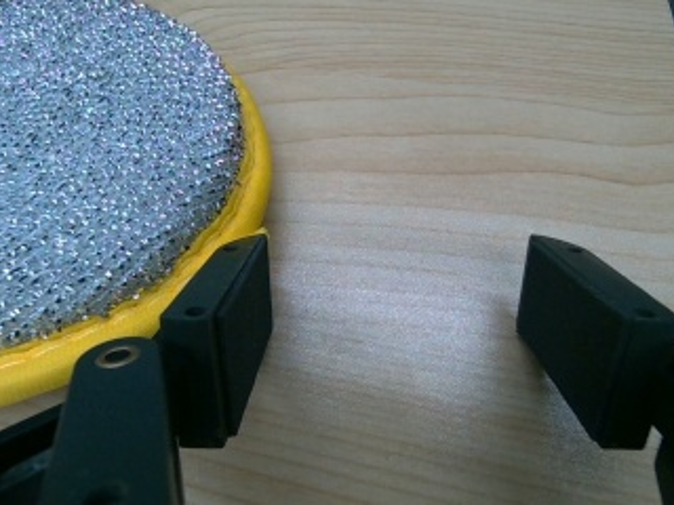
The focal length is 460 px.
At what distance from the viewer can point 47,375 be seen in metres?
0.091

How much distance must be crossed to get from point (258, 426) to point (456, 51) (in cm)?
13.5

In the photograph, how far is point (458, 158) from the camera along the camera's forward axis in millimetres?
137

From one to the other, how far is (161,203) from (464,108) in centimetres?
9.7

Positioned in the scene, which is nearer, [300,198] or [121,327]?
[121,327]

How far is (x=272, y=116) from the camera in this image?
14.6 cm

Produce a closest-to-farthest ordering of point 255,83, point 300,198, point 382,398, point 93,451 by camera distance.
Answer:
point 93,451 < point 382,398 < point 300,198 < point 255,83

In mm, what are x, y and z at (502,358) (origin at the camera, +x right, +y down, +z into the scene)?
(41, 26, 111)

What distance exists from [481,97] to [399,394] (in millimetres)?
98

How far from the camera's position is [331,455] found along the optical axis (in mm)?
102

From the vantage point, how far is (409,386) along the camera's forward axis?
0.109 m

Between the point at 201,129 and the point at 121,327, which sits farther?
the point at 201,129

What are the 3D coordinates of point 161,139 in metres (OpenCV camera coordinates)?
(-0.041, -0.026, 0.109)

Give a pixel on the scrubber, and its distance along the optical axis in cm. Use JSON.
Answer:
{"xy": [60, 169], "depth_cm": 10.4}

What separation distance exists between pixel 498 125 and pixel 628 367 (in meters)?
0.096

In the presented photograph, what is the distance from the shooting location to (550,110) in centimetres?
14.4

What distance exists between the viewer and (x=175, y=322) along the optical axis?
6.5 centimetres

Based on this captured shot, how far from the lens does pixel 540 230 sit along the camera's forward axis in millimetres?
126
